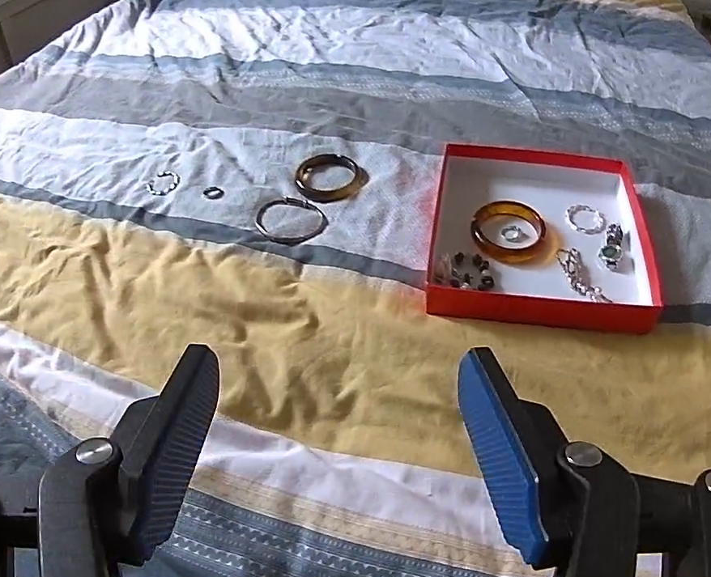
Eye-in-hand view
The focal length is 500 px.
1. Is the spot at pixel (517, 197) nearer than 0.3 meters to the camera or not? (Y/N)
N
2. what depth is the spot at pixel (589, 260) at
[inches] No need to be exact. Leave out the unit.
17
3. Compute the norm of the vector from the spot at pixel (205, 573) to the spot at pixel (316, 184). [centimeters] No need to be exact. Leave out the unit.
41
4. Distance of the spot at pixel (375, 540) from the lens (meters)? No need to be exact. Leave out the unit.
0.28
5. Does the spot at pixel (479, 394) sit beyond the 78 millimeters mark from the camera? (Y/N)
Y
